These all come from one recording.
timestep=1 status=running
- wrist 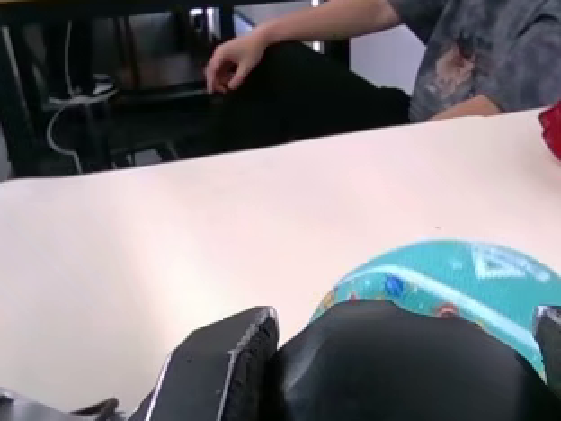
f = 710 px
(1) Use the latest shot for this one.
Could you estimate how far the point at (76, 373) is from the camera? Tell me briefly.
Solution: About 19.4 inches.
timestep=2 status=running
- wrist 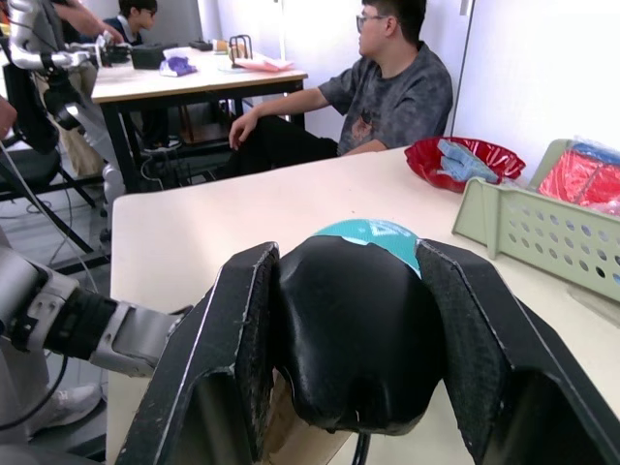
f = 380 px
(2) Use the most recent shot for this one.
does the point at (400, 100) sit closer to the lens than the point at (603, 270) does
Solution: No
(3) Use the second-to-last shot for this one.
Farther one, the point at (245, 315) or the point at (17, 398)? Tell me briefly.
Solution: Probably the point at (17, 398).
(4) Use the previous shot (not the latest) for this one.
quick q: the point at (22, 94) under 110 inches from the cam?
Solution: Yes
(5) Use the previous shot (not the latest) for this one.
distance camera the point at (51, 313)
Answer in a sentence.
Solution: That's 21.9 inches.
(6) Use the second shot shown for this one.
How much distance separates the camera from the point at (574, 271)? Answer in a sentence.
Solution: I'd estimate 18.4 inches.
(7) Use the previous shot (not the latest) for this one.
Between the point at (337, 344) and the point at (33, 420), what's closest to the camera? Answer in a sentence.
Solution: The closer one is the point at (337, 344).
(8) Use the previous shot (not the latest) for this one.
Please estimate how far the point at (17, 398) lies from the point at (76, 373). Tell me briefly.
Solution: Approximately 5.7 inches.
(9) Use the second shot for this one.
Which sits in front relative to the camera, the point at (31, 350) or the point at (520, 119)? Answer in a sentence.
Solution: That's the point at (31, 350).
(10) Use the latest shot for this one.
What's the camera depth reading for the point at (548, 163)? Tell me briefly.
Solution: Roughly 25.7 inches.
